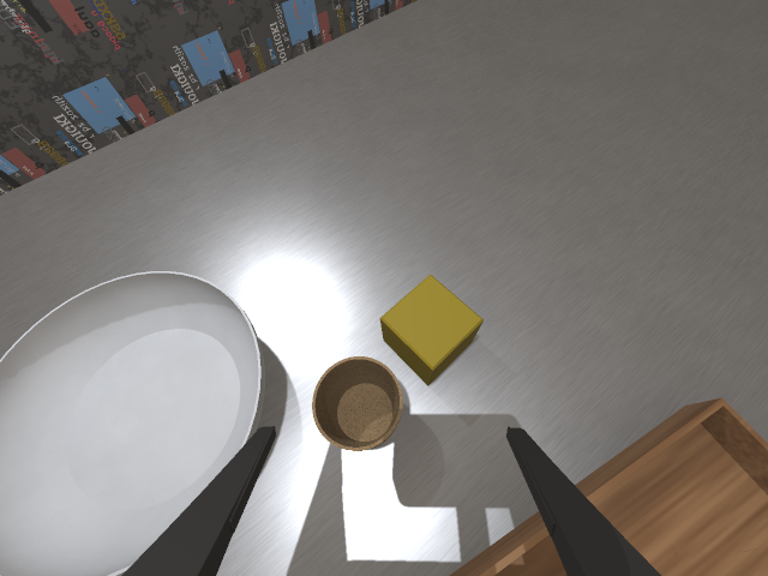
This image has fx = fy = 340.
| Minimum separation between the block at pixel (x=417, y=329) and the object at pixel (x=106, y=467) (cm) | 7.9 |
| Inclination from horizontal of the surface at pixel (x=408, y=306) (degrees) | 1 |
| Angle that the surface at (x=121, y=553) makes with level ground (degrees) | 54 |
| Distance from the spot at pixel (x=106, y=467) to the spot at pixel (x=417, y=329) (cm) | 22.3 |
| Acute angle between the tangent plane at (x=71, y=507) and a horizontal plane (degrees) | 34 |
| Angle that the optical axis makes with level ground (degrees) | 62 |
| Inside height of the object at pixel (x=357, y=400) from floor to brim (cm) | 4.3 |
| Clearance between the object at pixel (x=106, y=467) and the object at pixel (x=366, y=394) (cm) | 3.3 |
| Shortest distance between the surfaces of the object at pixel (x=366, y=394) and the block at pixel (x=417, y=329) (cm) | 1.8 |
